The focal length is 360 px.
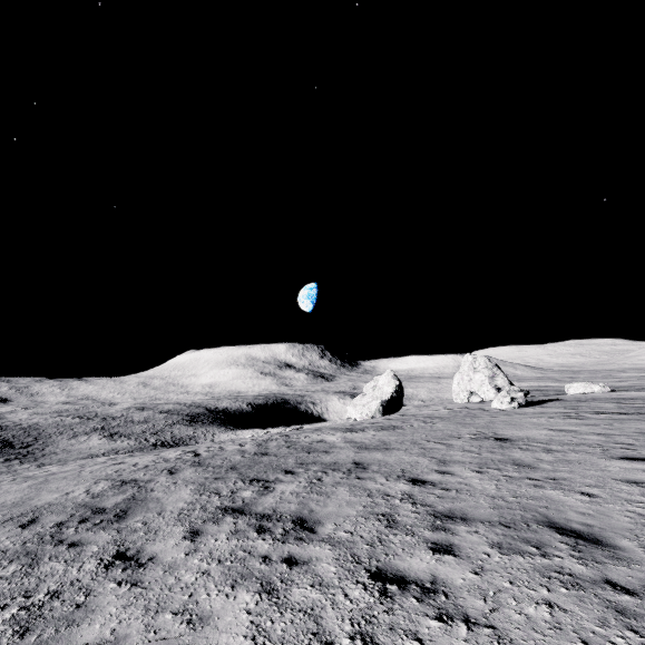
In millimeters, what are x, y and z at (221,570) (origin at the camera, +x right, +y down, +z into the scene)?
(-1383, 3419, 4820)

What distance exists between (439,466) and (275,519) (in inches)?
192

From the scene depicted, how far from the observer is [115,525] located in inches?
273

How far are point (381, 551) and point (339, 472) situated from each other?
15.3 feet

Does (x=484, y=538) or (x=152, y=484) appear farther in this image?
(x=152, y=484)

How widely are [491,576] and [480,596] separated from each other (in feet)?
1.40

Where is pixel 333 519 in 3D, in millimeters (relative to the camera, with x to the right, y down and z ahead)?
(197, 3492, 6204)

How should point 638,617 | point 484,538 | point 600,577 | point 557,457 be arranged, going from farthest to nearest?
point 557,457 > point 484,538 > point 600,577 > point 638,617

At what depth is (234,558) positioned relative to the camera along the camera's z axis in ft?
16.8

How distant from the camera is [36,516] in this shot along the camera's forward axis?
25.9ft

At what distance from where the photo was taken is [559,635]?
315 cm

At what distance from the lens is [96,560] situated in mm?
5438

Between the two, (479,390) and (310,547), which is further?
(479,390)

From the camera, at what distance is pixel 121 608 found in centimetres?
417

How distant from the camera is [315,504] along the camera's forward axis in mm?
7096

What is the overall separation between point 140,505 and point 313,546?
5012mm

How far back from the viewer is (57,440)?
7584 centimetres

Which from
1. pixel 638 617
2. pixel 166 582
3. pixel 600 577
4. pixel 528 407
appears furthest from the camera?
pixel 528 407

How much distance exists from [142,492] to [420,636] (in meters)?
8.25

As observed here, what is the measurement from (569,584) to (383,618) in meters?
2.08

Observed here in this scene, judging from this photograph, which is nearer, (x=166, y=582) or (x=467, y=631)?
(x=467, y=631)

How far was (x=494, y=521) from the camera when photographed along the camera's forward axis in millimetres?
5563

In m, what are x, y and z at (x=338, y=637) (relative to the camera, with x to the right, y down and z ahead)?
(0.15, 3.04, 3.37)
